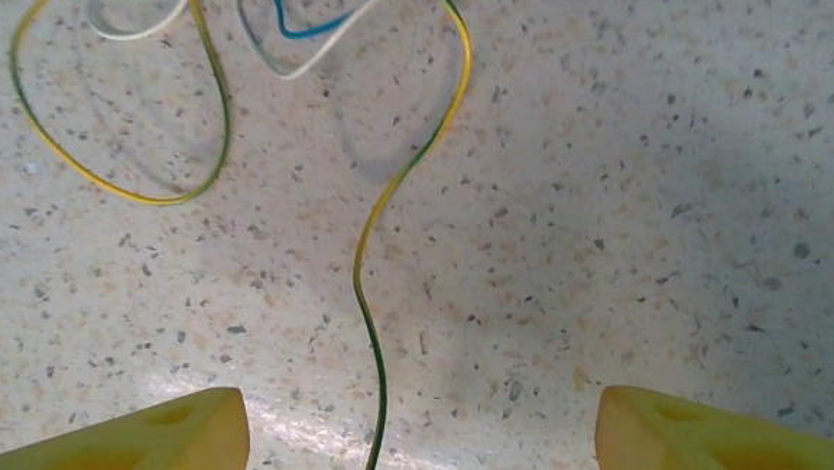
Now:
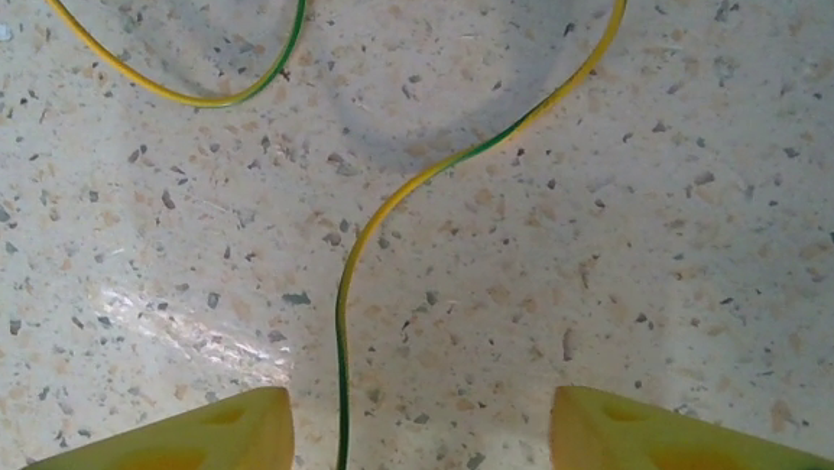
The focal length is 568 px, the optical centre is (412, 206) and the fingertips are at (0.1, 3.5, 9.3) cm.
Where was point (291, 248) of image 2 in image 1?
[229, 293]
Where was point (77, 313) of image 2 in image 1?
[91, 356]
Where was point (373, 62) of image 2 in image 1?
[271, 159]
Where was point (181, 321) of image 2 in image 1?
[161, 355]
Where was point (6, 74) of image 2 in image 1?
[37, 196]
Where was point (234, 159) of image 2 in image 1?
[187, 236]
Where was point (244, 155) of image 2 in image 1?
[194, 233]
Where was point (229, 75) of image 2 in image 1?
[179, 180]
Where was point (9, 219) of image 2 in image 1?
[43, 295]
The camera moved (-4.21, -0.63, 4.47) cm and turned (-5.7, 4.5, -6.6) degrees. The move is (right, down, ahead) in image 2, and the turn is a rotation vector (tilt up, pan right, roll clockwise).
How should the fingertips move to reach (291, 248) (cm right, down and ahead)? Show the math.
Match in image 1: (229, 293)
Lens distortion: small
With the camera's turn undone = (229, 293) rotated by (5.7, -4.5, 6.6) degrees = (174, 213)
Shift in x = 174 - 291 = -117 px
Pixels from centre = 174 - 412 = -238 px
Depth = (focal length * move right - pixels from centre * move ahead) / shift = (568 * (-4.21) - (-238) * 4.47) / (-117) = (-2391.28 - (-1063.86)) / (-117) = -1327.42 / (-117) = 11.3 cm
Right of the camera = (x - centre x) * depth / focal length = (291 - 412) * 11.3 / 568 = -2.4 cm
Down from the camera = (y - centre y) * depth / focal length = (248 - 206) * 11.3 / 568 = 0.8 cm
Offset = (right, down, depth) - fingertips = (-2.4, 0.8, 11.3) - (0.1, 3.5, 9.3) = (-2.5, -2.7, 2.0) cm
Would the fingertips close on that exact spot? no
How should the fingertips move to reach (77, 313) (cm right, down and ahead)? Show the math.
Match in image 1: (91, 356)
Lens distortion: small
With the camera's turn undone = (91, 356) rotated by (5.7, -4.5, 6.6) degrees = (23, 262)
Shift in x = 23 - 77 = -54 px
Pixels from centre = 23 - 412 = -389 px
Depth = (focal length * move right - pixels from centre * move ahead) / shift = (568 * (-4.21) - (-389) * 4.47) / (-54) = (-2391.28 - (-1738.83)) / (-54) = -652.45 / (-54) = 12.1 cm
Right of the camera = (x - centre x) * depth / focal length = (77 - 412) * 12.1 / 568 = -7.1 cm
Down from the camera = (y - centre y) * depth / focal length = (313 - 206) * 12.1 / 568 = 2.3 cm
Offset = (right, down, depth) - fingertips = (-7.1, 2.3, 12.1) - (0.1, 3.5, 9.3) = (-7.2, -1.2, 2.8) cm
Would the fingertips close on that exact spot? no
